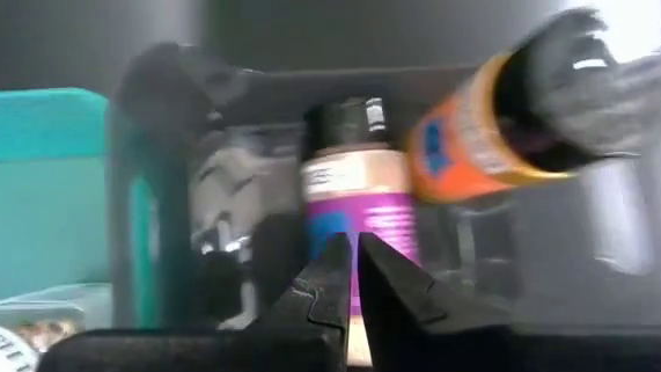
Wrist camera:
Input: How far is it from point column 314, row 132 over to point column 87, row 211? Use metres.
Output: 0.121 m
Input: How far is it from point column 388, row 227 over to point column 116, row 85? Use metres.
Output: 0.161 m
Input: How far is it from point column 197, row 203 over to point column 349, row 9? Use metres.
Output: 0.143 m
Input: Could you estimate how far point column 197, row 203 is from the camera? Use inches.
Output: 7.7 in
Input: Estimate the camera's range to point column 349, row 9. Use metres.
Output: 0.226 m
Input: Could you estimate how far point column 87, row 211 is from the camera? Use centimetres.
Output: 18.5 cm
